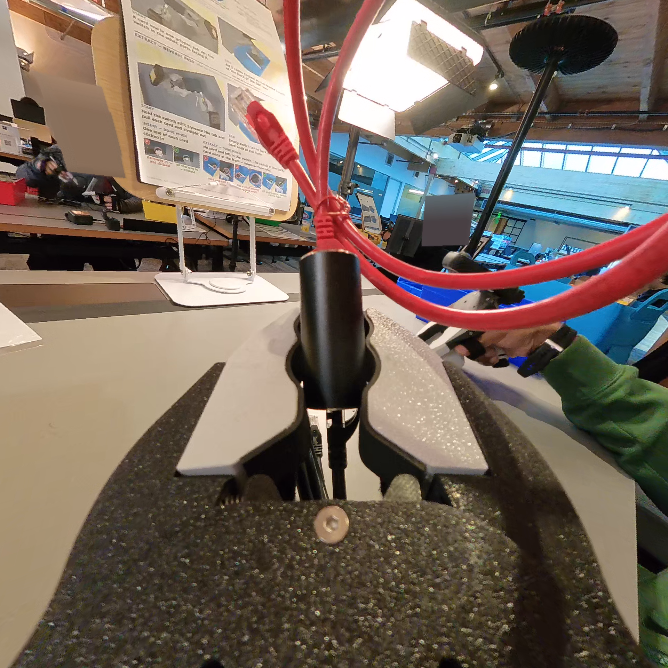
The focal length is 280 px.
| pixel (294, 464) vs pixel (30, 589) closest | pixel (294, 464) |
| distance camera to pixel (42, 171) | 149.4 centimetres |
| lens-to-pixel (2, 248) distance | 123.3 centimetres |
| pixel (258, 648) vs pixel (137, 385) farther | pixel (137, 385) |
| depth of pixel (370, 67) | 61.9 centimetres |
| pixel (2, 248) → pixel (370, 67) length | 166.9 centimetres |
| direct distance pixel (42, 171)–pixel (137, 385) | 203.2 centimetres |
